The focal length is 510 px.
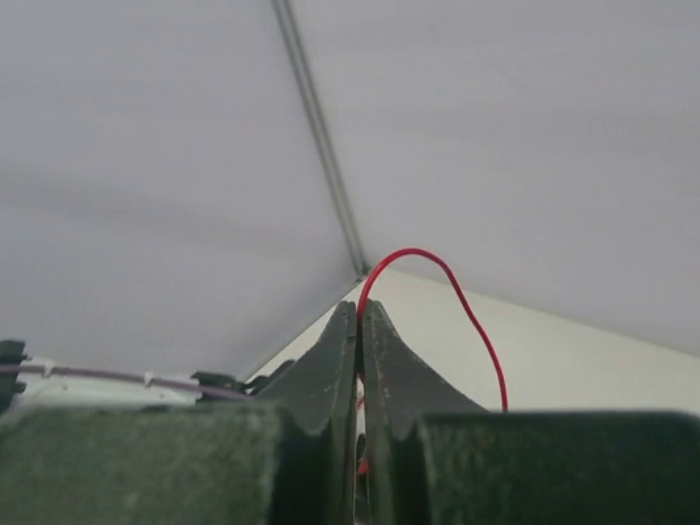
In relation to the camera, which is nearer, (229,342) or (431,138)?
(431,138)

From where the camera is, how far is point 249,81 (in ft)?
3.173

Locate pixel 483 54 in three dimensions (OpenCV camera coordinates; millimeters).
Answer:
(202, -316, 759)

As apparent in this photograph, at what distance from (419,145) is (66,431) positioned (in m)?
0.961

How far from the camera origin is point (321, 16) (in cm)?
93.4

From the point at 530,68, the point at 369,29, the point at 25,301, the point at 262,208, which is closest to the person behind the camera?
the point at 530,68

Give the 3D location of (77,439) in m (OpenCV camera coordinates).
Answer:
(-0.017, 0.011, 0.033)

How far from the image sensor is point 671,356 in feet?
2.635

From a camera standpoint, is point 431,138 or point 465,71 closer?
point 465,71

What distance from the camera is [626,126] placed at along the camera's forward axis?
26.73 inches

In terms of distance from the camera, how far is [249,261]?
1.075 m

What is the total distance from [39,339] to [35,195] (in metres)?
0.229

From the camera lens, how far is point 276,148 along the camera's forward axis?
3.457 ft

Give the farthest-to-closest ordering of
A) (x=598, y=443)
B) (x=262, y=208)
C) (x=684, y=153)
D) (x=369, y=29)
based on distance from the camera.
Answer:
(x=262, y=208), (x=369, y=29), (x=684, y=153), (x=598, y=443)

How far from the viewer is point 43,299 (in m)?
0.807

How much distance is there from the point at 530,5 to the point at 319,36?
0.428 metres

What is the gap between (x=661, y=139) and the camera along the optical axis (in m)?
0.657

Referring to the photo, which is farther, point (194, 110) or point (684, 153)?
point (194, 110)

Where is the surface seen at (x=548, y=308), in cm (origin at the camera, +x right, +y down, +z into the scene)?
(37.8, 8.7, 96.2)

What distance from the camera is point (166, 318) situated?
971mm

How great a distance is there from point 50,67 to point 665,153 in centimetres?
86.7

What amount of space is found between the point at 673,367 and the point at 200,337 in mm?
845

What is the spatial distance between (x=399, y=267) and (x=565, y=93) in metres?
0.590
